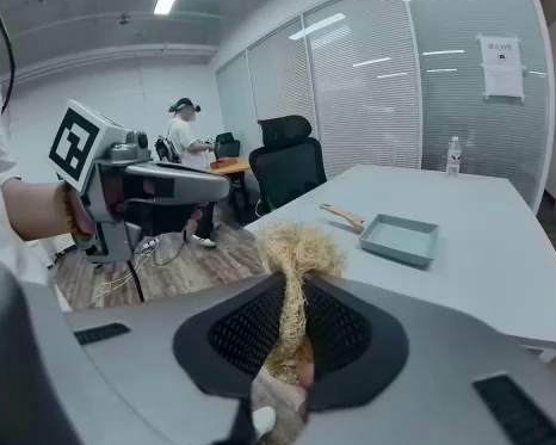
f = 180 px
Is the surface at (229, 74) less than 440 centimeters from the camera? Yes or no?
Yes.
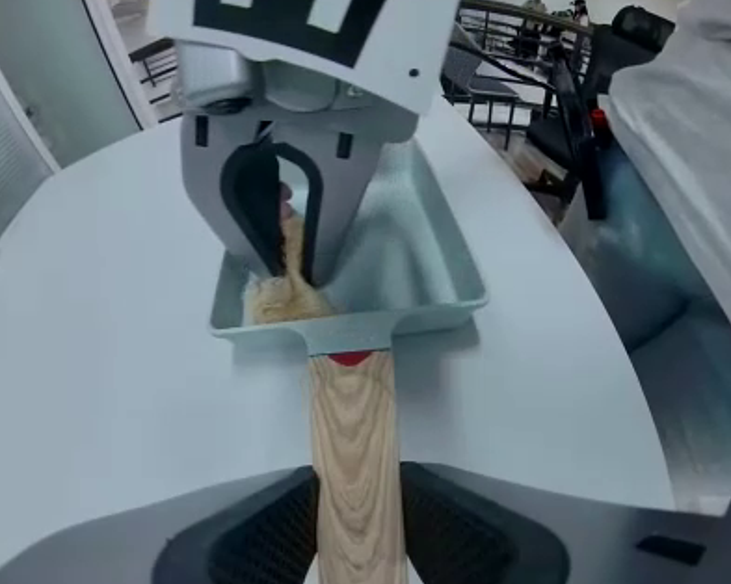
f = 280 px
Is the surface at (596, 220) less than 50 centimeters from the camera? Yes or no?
Yes.
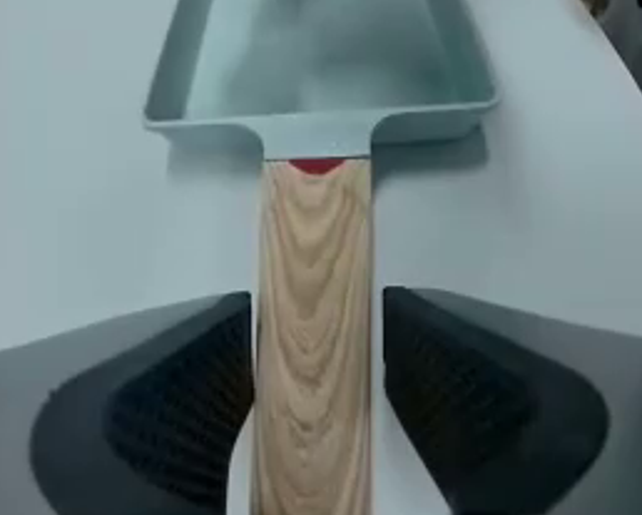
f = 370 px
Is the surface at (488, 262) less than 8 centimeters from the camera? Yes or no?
No.
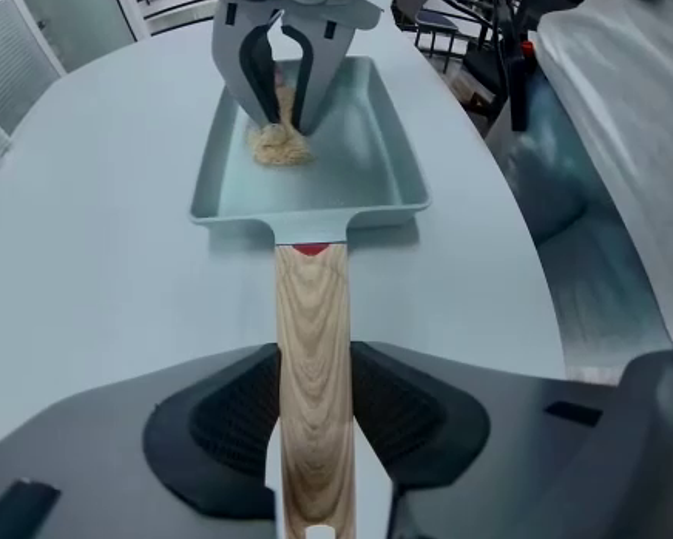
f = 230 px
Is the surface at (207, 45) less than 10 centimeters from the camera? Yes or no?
No.
